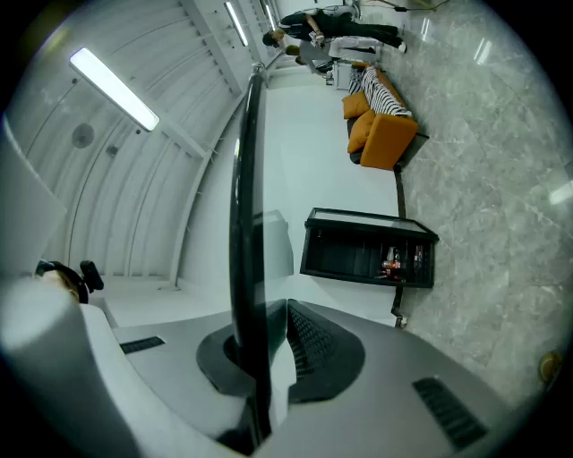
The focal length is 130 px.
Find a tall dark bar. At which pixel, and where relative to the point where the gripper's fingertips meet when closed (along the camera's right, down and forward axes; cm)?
(243, 224), offset (-1.3, -5.6, -4.5)

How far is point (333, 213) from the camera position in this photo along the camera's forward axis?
114.3 centimetres

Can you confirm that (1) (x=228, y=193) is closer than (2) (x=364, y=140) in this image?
No

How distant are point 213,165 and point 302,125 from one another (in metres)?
1.469

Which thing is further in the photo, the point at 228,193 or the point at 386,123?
the point at 228,193

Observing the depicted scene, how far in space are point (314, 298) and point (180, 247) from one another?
177.3cm

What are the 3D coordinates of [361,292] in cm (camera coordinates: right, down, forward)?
(71.5, 59.3, 113.3)

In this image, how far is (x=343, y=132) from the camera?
1.503m

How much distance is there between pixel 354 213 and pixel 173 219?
2.203 meters

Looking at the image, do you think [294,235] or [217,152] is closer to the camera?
[294,235]

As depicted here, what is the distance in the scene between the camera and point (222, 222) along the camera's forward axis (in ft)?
5.194

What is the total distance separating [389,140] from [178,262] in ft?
9.184

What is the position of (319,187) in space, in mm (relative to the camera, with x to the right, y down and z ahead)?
(355, -476, 1408)

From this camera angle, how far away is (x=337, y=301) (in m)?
1.160

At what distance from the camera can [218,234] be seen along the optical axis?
5.117 ft

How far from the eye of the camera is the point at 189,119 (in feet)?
4.519

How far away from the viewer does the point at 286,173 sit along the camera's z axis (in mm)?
1526

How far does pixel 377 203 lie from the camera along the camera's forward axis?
1246 millimetres
